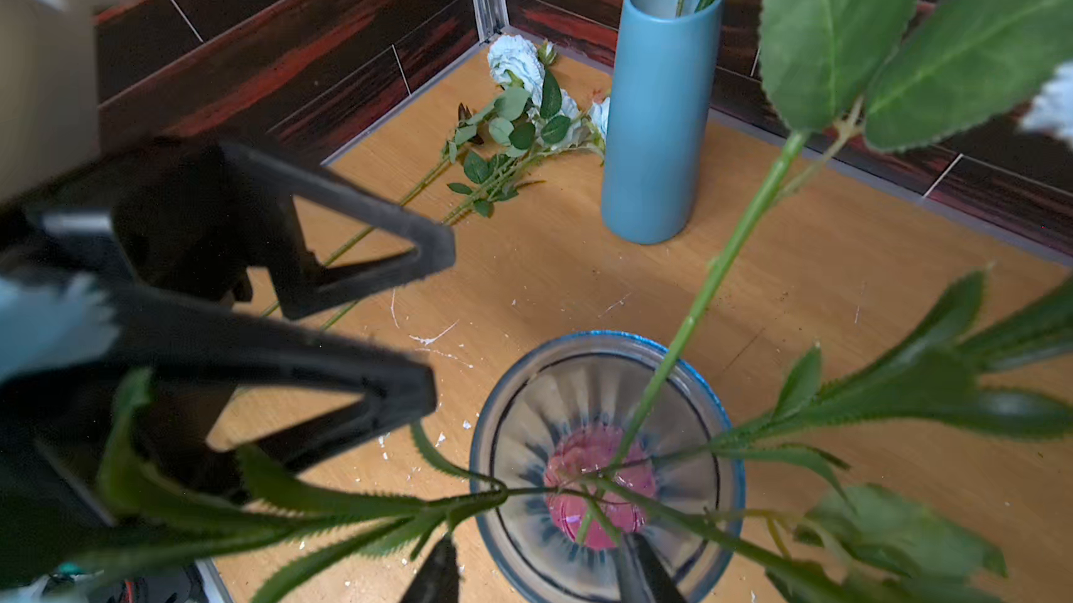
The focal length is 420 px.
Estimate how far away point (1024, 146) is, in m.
0.383
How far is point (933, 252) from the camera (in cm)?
42.1
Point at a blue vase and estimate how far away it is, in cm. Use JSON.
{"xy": [665, 45], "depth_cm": 31.2}
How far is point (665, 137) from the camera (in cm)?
36.8
